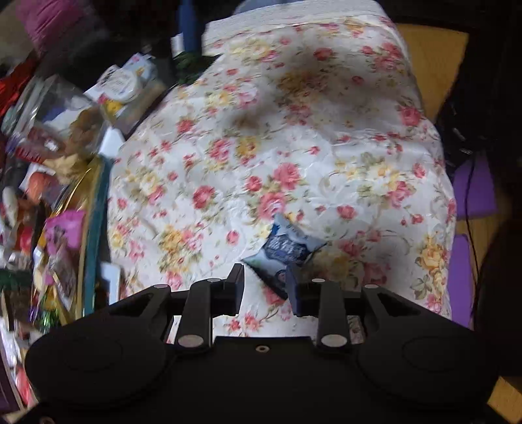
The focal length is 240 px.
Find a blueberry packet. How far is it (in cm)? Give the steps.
Location: (287, 245)
Edge pixels: (263, 281), (299, 229)
Span in the image = √((299 - 263)² + (281 - 229)²) = 63 px
True span ≈ 5.8 cm
Depth = focal length · true span / span in the image = 240 · 5.8 / 63 = 22.1 cm
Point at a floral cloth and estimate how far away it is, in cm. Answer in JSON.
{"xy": [307, 122], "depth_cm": 22.9}
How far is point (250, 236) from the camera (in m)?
0.23
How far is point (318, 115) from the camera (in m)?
0.23
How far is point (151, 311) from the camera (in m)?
0.07
